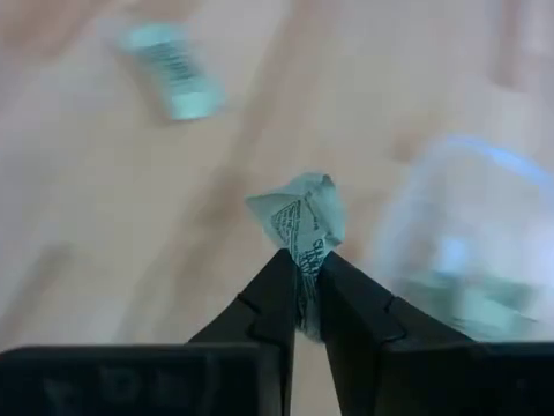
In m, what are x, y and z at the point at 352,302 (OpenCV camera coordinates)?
(0.015, 0.018, 0.074)

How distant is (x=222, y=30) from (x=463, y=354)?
0.22 m

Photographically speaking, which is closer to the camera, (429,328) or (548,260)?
(429,328)

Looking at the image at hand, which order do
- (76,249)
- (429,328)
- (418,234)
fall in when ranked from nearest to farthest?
(429,328), (76,249), (418,234)

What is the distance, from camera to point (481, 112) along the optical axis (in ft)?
0.81

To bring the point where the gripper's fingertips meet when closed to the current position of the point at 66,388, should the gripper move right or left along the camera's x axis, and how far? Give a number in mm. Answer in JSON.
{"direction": "left", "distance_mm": 31}

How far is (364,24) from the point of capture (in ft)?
0.81

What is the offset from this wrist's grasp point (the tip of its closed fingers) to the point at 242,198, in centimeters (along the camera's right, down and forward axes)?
(-2.7, -2.3, 7.5)

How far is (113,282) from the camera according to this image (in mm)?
157

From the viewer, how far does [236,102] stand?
20.2cm

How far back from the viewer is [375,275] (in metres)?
0.19

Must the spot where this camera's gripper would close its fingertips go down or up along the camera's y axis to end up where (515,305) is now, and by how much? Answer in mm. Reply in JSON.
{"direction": "down", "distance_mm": 34}

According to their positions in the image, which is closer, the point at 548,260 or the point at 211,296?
the point at 211,296

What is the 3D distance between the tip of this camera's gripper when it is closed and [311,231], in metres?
0.01

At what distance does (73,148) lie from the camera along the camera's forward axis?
0.17m

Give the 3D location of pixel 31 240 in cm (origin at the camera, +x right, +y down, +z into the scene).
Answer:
(-10.1, 1.4, 15.5)

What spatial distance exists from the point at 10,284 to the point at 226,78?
14.0cm

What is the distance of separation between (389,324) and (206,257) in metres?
0.12

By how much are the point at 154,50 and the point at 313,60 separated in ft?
0.30

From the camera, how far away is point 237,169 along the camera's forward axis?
18.8 cm

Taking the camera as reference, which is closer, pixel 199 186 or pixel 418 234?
pixel 199 186

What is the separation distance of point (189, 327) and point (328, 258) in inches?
3.37

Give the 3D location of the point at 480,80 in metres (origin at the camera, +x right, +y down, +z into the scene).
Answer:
(0.140, -0.088, 0.257)

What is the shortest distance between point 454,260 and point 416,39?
0.503 feet

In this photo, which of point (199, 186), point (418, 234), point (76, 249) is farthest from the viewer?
point (418, 234)

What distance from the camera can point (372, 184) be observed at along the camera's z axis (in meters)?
0.20

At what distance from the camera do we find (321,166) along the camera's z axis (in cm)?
20.1
